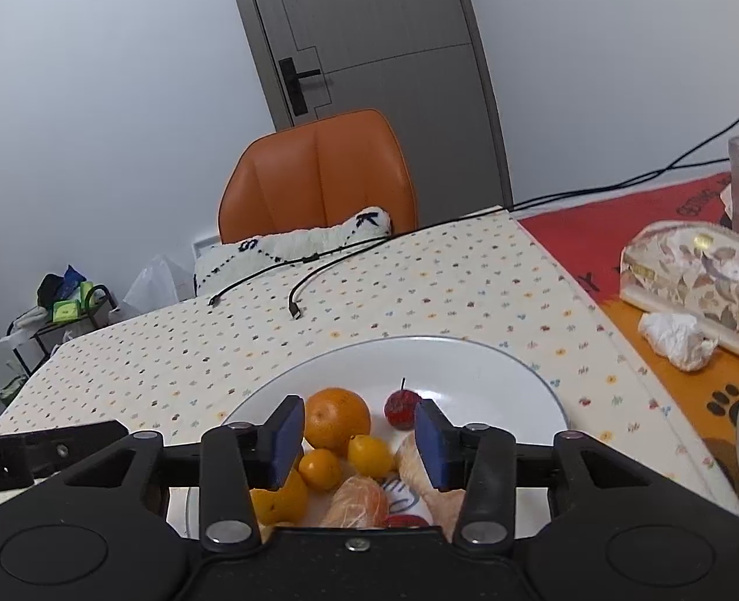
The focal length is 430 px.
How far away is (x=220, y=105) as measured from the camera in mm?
1535

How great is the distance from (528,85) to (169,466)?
153.0 cm

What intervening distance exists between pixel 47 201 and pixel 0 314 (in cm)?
80.4

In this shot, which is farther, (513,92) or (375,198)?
(513,92)

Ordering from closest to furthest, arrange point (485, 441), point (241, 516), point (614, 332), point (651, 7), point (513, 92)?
1. point (241, 516)
2. point (485, 441)
3. point (614, 332)
4. point (651, 7)
5. point (513, 92)

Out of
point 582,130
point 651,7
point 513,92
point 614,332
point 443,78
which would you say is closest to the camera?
point 614,332

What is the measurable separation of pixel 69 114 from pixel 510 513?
6.850 ft

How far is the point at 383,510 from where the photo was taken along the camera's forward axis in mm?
196

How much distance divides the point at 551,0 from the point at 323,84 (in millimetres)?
924

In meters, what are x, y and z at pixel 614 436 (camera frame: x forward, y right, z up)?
(0.215, 0.142, -0.078)

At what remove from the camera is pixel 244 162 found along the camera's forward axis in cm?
97.5

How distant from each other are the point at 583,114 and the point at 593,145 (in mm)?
92

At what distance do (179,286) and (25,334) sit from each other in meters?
0.924

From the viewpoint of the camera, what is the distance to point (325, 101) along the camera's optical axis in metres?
1.568

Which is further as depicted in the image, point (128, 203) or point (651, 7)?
point (128, 203)

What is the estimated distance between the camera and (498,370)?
9.84 inches

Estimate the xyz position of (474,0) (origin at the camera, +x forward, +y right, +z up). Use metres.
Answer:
(1.380, 0.419, 1.171)

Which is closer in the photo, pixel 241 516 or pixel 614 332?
pixel 241 516

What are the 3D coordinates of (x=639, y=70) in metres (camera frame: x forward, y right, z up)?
(0.711, 0.587, 0.496)

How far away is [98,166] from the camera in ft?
5.123

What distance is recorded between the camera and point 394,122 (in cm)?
163.2

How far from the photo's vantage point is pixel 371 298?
0.439m

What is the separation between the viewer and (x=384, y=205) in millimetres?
847
